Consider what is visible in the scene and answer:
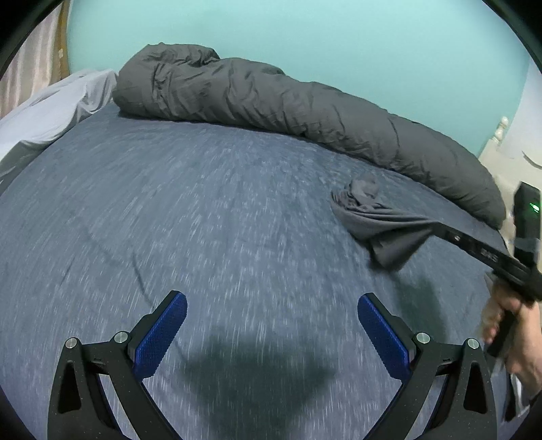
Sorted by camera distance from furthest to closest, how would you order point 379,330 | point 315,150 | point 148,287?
1. point 315,150
2. point 148,287
3. point 379,330

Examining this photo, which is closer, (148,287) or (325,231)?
(148,287)

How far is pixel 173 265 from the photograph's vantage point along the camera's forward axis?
0.250 m

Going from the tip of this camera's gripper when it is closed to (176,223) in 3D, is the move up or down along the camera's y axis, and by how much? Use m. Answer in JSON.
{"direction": "up", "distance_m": 0.041}

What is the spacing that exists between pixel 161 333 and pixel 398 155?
701 millimetres

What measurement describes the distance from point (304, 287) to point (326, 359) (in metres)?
0.105

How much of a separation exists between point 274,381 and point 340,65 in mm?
993

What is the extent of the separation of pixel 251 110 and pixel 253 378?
559 millimetres

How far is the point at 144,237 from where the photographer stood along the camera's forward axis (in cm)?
26.4

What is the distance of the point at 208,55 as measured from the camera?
545 mm

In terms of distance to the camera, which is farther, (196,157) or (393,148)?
(393,148)

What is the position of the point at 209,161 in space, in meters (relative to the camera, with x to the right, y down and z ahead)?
(-0.130, -0.138, 0.405)

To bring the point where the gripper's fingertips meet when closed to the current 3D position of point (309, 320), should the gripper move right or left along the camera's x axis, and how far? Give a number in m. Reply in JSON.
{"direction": "right", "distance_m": 0.050}

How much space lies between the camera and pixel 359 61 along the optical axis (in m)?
0.588

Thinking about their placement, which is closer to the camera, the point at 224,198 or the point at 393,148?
the point at 224,198

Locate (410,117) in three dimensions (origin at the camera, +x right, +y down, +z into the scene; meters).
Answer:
(0.665, -0.521, 0.710)

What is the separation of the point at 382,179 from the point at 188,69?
669 millimetres

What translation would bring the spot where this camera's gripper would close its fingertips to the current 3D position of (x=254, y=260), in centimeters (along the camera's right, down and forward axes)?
(-2.3, 1.2, 15.4)

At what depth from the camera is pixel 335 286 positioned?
28.5cm

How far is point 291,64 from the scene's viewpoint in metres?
0.653

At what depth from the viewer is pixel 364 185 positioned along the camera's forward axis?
1.360 ft

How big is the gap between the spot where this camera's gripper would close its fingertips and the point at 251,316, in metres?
0.128

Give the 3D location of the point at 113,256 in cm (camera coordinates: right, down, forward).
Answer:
(-22.5, 4.3, 23.0)

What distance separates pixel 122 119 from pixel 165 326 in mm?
703

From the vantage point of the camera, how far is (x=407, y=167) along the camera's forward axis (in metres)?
0.546

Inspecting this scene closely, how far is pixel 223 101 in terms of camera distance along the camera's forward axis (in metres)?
0.459

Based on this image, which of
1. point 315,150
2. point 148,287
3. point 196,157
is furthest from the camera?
point 315,150
